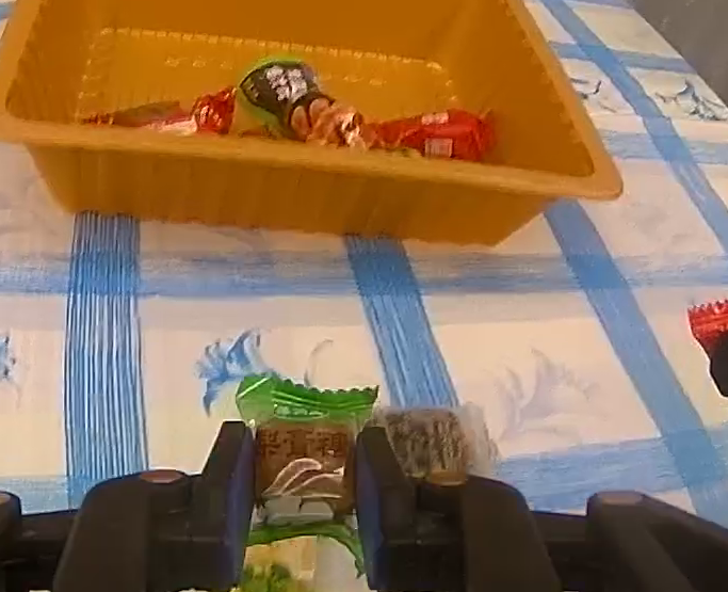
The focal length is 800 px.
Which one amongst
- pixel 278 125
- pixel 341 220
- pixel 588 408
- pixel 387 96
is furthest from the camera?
pixel 387 96

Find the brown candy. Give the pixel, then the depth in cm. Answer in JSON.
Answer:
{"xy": [430, 436], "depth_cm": 27.0}

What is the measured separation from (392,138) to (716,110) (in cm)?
30.3

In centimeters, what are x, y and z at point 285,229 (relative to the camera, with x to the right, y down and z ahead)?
(-3.5, -3.0, 35.4)

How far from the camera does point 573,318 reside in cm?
35.9

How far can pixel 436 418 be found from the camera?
0.276 m

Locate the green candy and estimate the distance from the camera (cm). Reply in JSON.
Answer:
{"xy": [303, 464], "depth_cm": 14.7}

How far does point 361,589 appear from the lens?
246mm

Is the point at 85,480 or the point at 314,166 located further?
the point at 314,166

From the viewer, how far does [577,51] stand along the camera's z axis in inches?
21.81

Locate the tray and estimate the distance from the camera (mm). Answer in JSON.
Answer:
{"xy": [553, 184], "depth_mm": 320}

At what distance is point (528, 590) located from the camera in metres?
0.076

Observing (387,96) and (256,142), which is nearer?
(256,142)

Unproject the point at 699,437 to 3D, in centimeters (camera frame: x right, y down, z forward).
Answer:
(14.8, 6.3, 32.4)

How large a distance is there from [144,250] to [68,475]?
0.366ft

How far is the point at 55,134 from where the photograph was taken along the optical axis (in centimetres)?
26.9

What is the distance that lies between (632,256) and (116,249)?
0.258 metres

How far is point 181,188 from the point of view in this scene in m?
0.315

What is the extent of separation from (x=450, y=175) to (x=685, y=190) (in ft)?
0.742

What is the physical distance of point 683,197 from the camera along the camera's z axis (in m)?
0.456
